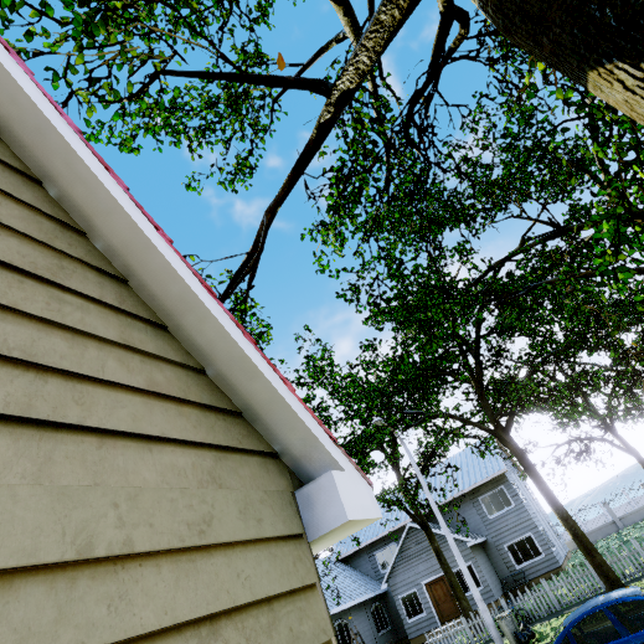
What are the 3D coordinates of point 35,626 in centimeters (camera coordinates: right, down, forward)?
(-83, 87, 125)

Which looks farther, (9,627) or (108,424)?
(108,424)

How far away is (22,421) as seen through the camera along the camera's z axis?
1.55 metres

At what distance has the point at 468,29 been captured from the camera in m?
3.79

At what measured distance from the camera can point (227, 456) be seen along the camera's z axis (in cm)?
235

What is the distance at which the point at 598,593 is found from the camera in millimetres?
16272

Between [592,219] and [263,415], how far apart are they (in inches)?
158

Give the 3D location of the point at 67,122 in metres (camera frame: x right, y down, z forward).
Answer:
(-1.51, -1.19, 2.34)

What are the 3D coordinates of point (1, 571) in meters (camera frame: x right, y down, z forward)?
(-0.94, 0.73, 1.26)

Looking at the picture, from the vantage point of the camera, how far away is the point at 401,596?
26407 millimetres

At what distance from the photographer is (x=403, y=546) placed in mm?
27289

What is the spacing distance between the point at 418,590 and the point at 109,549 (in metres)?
30.0

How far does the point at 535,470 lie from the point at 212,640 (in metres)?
18.0

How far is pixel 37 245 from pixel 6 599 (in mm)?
1558

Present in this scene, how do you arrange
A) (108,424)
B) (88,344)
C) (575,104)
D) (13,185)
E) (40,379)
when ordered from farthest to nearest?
(575,104) → (13,185) → (88,344) → (108,424) → (40,379)

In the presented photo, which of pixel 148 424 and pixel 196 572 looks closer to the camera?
pixel 196 572

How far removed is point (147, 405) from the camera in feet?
6.79

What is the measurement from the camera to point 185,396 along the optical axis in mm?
2315

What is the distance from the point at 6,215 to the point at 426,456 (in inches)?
990

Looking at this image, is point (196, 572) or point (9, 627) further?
point (196, 572)

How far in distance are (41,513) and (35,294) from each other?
3.21 feet

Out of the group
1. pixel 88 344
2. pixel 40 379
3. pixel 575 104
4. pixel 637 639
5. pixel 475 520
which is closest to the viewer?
pixel 40 379

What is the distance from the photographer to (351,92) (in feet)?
12.8
